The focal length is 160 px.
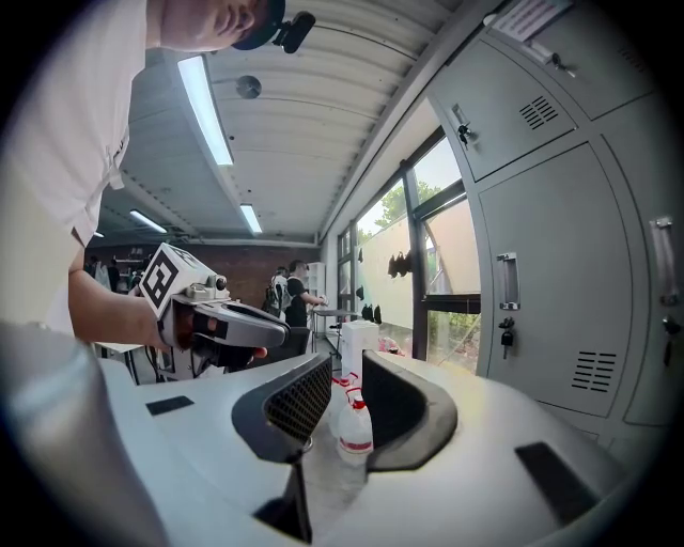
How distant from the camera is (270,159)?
1826mm

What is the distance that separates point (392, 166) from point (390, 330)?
78.47 inches

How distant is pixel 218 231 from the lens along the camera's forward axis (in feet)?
12.575

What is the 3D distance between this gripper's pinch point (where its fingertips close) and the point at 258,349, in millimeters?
145

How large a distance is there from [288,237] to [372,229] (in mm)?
2867

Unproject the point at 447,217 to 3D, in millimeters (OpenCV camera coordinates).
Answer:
(884, -464, 1196)

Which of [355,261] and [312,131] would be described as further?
[355,261]

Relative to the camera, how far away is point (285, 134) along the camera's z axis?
57.23 inches

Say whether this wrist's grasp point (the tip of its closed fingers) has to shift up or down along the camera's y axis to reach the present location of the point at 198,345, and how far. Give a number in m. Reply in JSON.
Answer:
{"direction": "down", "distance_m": 0.036}

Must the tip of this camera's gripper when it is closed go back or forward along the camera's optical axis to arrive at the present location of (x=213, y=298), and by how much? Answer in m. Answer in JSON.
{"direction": "forward", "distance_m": 0.077}

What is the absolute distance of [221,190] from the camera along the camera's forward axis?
2.304 m

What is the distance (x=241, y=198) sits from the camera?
2.620 metres

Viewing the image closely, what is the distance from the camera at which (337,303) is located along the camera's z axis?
12.741 feet

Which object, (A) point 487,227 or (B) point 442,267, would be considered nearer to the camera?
(A) point 487,227

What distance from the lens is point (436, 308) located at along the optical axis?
3.923 feet

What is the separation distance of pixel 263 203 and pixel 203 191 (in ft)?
3.821

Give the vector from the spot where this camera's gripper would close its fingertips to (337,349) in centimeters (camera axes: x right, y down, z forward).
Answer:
(-9.7, 136.3, 267.0)

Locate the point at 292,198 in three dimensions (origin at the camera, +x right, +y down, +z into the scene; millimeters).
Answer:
(-947, -1387, 2805)

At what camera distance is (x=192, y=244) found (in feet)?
12.243

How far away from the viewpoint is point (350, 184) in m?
2.202

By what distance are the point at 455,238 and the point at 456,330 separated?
72.6cm

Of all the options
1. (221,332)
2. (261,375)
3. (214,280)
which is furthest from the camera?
(214,280)

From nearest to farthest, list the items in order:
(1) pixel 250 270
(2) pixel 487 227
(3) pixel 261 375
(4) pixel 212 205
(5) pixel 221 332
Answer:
(3) pixel 261 375 < (5) pixel 221 332 < (2) pixel 487 227 < (4) pixel 212 205 < (1) pixel 250 270

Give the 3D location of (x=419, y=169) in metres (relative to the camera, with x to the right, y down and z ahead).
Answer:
(0.804, -1.083, 1.443)

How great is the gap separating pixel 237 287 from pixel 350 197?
12.542 ft

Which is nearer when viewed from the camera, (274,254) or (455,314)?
(455,314)

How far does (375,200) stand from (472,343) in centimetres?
215.0
